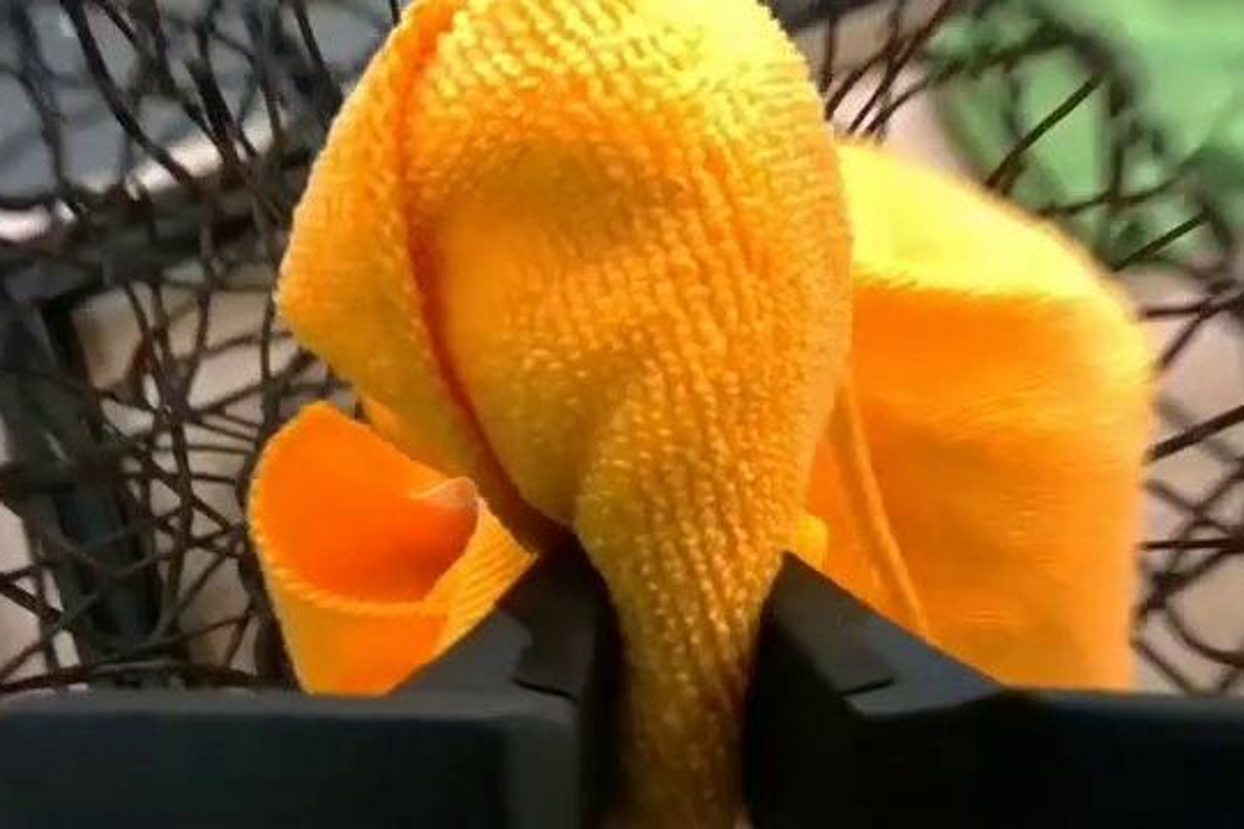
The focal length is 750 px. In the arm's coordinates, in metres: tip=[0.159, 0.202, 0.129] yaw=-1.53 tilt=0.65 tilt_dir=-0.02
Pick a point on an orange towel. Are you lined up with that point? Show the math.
Orange towel: at (669, 622)
Spot straight below the gripper: (668, 551)
Gap right in the picture ≈ -0.003 m
Gap up in the picture ≈ -0.012 m
Picture right, in the arm's axes = (cos(yaw), sin(yaw)) = (cos(-1.53), sin(-1.53)) = (0.041, -0.999)
Picture up, in the arm's axes = (-sin(yaw), cos(yaw)) = (0.999, 0.041)
Move = gap right × picture right + gap up × picture up = -0.003 × (0.041, -0.999) + (-0.012) × (0.999, 0.041) = (-0.012, 0.003) m
Target = tip + move = (0.159, 0.202) + (-0.012, 0.003) = (0.147, 0.205) m
Length of the move = √((-0.012)² + 0.003²) = 0.012 m
Lined up (within 0.02 m)? 0.012 < 0.02, so yes
